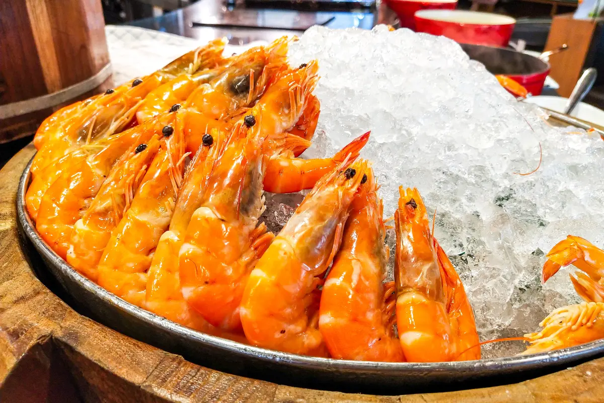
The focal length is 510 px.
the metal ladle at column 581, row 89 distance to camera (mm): 888
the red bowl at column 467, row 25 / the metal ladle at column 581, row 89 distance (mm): 265
